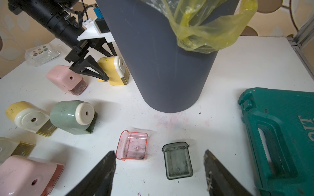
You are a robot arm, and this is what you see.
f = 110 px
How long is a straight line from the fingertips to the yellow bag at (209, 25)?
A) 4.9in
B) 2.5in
A
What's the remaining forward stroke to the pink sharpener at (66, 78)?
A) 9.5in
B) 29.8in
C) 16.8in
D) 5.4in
A
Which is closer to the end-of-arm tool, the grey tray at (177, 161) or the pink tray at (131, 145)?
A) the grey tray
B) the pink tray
A
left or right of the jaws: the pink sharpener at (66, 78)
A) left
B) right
A
